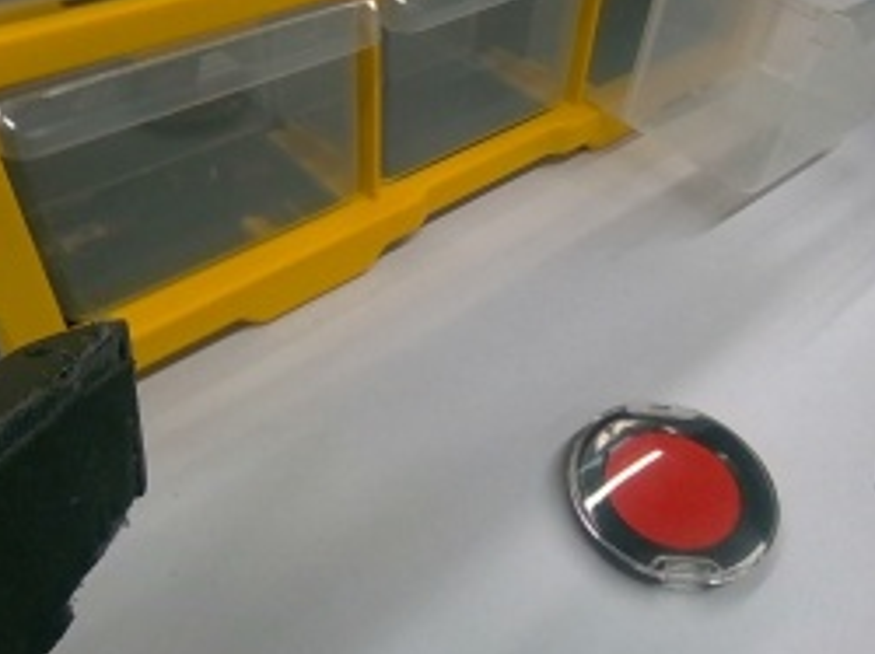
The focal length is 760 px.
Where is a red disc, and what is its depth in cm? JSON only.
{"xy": [673, 487], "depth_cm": 23.2}
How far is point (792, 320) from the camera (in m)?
0.298
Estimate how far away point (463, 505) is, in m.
0.232
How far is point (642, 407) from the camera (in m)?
0.253
